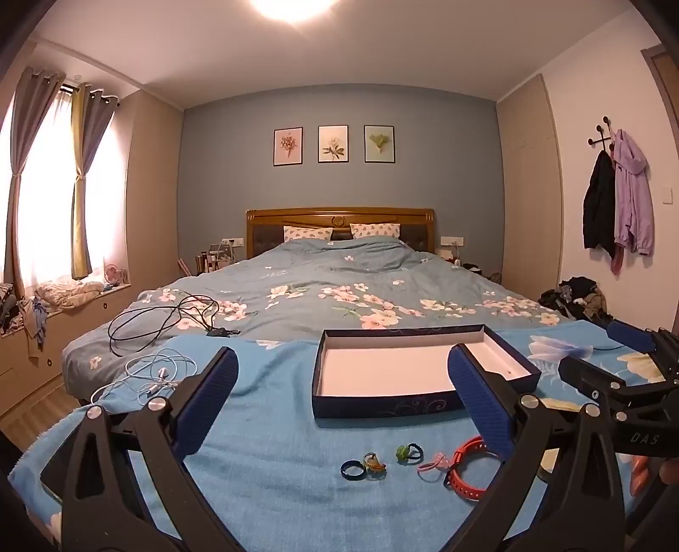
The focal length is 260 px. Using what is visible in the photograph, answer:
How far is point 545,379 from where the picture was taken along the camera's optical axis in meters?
0.278

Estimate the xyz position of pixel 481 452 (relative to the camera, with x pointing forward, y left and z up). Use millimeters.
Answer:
(185, -136, -176)

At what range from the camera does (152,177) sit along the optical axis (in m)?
1.986

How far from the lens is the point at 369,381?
0.336 m

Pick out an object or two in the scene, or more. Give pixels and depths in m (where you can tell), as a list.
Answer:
- blue blanket (263, 425): 0.240 m
- dark ring (352, 469)

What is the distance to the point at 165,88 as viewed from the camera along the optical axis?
163.8 centimetres

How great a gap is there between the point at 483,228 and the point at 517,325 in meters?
2.087

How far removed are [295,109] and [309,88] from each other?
0.295m

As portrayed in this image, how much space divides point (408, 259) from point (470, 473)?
1854 millimetres

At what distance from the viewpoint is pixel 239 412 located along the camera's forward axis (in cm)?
25.6

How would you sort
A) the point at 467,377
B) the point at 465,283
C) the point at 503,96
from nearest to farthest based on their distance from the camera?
the point at 467,377 < the point at 465,283 < the point at 503,96

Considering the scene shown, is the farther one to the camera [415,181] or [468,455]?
[415,181]

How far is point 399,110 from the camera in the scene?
2241mm

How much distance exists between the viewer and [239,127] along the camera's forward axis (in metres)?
2.315

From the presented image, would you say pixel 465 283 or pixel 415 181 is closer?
pixel 465 283

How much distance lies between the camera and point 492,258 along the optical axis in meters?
2.493

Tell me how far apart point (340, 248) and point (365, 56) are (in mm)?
1749

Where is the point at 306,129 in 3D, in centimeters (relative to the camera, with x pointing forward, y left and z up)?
(231.2, 36.1, 143.9)
